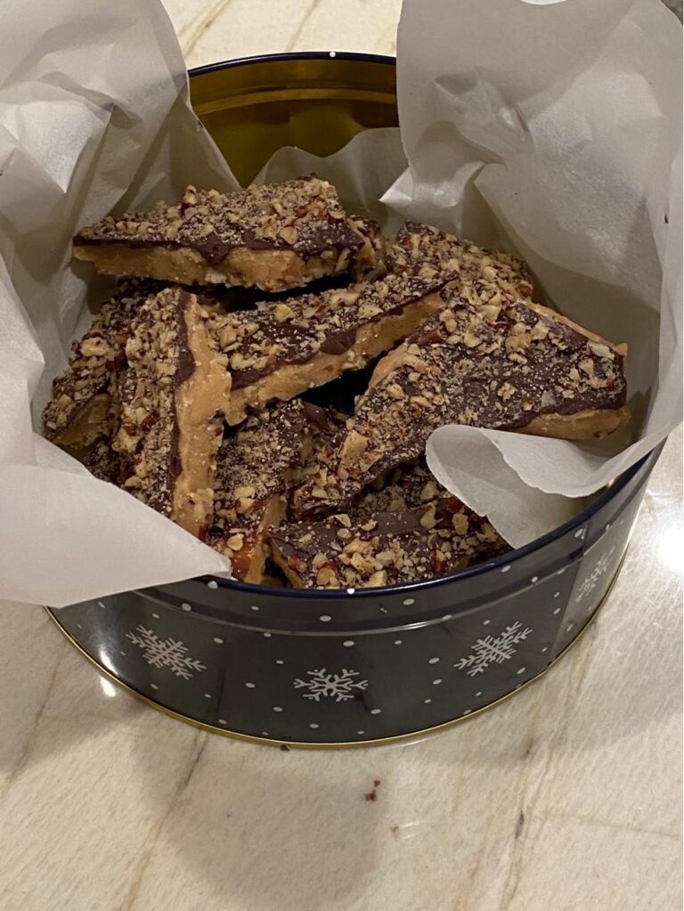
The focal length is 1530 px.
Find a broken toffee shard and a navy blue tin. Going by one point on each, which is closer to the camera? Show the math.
Broken toffee shard: pixel (474, 393), depth ≈ 47.1 cm
Navy blue tin: pixel (368, 628), depth ≈ 42.6 cm
Depths: 42.6 < 47.1
Closer to the camera: navy blue tin
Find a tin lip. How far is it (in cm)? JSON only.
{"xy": [439, 579], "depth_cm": 40.9}
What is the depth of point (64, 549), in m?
0.400
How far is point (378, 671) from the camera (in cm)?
45.0
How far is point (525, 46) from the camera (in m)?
0.484
